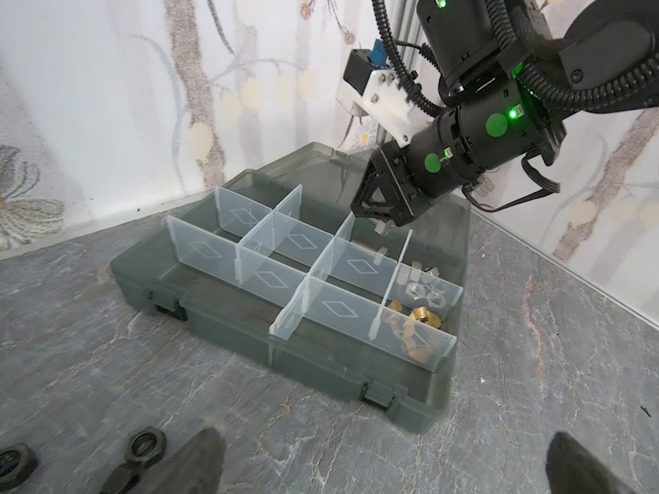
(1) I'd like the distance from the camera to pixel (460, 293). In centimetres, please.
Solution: 31.8 cm
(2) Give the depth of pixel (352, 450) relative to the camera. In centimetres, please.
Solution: 25.3 cm
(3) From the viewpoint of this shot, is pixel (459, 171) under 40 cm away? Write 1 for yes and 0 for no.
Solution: 1
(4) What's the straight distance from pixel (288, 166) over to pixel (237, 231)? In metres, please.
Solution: 0.162 m
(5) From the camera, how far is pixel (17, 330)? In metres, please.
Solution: 0.306 m
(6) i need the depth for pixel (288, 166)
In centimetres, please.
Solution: 52.9 cm
